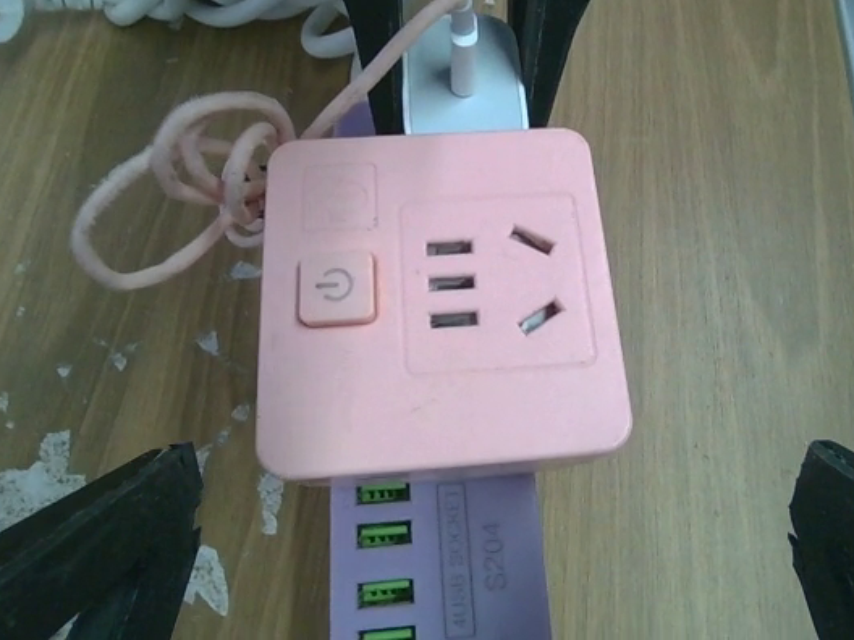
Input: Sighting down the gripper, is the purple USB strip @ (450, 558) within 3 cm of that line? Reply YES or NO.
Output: NO
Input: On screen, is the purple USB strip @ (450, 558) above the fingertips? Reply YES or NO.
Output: NO
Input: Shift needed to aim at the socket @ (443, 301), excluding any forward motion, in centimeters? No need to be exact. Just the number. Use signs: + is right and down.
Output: [-1, -2]
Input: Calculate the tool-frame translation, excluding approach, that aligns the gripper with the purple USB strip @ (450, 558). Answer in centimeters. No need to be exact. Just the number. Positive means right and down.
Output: [-1, 4]
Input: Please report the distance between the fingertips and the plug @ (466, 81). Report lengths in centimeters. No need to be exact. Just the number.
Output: 8
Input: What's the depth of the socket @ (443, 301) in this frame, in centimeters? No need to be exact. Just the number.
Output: 10
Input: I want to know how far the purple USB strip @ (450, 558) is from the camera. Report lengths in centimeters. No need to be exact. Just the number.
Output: 13
